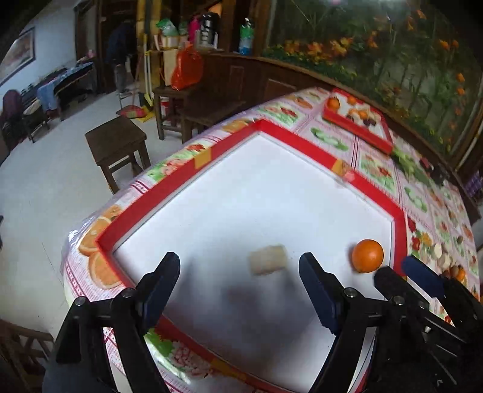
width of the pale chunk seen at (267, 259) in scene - 2.3 centimeters
